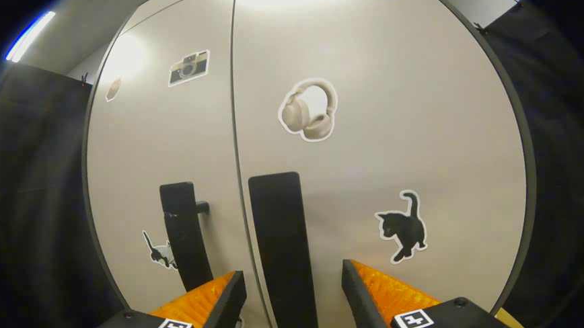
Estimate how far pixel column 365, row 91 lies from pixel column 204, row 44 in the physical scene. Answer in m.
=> 0.178 m.
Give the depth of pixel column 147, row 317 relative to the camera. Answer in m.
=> 0.048 m.
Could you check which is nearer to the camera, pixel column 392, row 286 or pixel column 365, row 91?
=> Pixel column 392, row 286.
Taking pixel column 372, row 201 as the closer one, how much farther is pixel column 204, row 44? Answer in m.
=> 0.040 m.
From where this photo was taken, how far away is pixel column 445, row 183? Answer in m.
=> 0.138 m.
